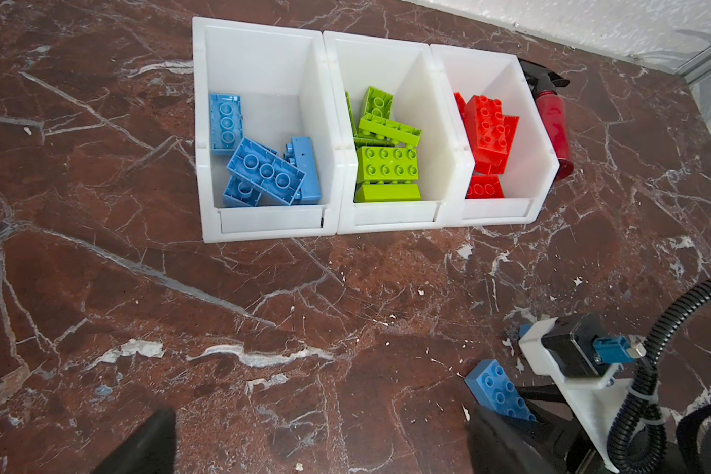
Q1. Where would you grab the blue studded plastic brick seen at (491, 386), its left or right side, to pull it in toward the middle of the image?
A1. Left

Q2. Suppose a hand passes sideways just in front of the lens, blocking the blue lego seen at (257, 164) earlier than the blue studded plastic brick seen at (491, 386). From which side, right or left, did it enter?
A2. Left

